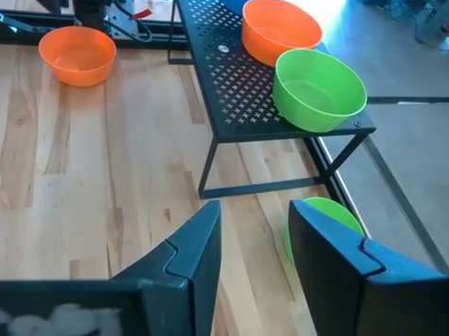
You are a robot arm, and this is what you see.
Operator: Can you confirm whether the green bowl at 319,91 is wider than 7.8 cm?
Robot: yes
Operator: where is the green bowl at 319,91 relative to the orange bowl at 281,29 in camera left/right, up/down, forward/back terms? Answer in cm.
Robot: 4.5 cm right, 10.5 cm down and 4.1 cm back
